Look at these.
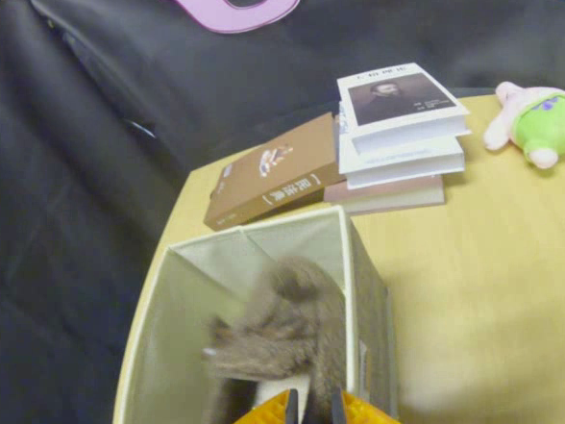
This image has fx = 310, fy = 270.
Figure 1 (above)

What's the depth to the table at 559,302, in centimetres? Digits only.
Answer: 24.0
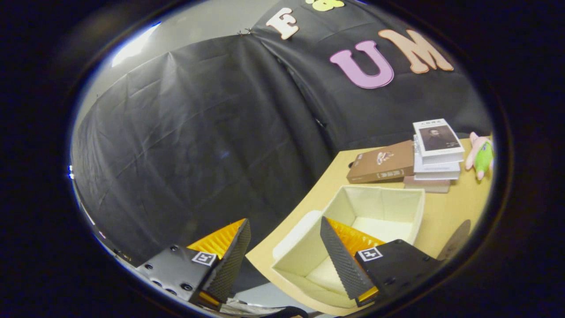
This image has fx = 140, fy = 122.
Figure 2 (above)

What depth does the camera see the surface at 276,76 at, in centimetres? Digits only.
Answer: 80.7
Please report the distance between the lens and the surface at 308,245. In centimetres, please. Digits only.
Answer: 25.4
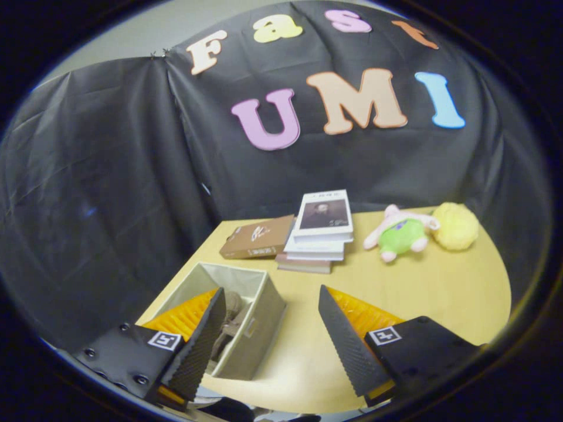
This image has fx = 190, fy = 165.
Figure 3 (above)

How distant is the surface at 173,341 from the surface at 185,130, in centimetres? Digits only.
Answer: 118.1
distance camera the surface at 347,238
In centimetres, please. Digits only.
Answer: 51.8
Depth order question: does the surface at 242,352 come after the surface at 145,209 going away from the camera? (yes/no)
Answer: No.
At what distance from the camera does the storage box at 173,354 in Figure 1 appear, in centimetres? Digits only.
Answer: 27.4
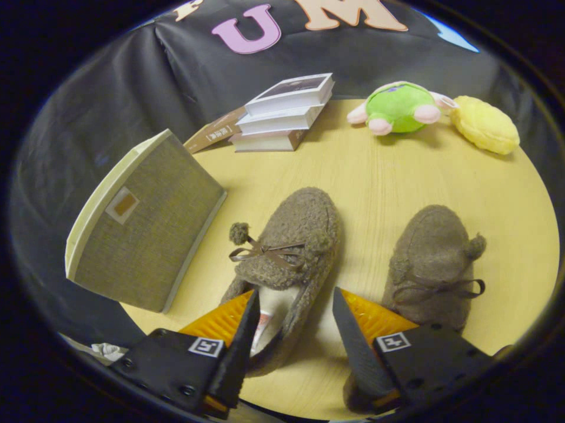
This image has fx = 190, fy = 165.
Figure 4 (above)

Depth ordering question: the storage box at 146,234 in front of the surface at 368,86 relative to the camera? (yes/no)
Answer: Yes.
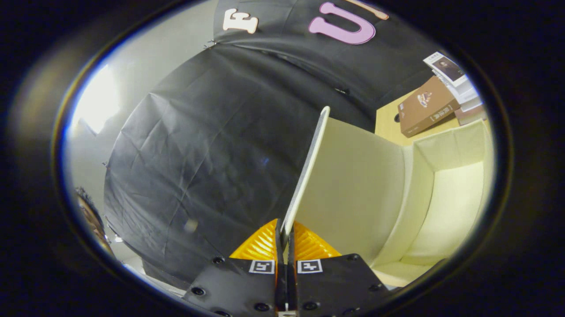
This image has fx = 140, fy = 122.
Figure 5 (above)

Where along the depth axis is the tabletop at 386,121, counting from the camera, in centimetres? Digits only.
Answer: 55.8
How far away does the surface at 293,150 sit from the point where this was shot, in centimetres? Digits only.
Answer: 65.8
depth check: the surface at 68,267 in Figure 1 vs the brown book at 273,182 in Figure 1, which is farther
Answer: surface at 68,267 in Figure 1
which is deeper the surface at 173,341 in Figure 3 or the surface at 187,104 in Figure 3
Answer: surface at 187,104 in Figure 3
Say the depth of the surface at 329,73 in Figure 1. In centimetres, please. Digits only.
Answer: 77.0
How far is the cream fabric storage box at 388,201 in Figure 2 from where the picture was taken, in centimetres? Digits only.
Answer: 25.4
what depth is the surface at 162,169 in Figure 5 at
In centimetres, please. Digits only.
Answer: 50.3
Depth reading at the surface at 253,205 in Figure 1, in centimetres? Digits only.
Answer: 53.6
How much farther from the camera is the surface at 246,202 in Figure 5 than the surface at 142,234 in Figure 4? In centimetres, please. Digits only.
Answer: 36.4
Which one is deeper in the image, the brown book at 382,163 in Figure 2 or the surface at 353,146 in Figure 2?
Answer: surface at 353,146 in Figure 2
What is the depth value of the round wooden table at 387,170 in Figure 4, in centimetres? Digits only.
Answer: 26.2
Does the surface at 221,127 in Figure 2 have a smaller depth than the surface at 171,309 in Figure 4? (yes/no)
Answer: No.
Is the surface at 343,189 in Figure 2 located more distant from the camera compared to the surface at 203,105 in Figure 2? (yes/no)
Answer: No.
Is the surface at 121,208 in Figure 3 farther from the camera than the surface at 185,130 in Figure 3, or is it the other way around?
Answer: surface at 185,130 in Figure 3
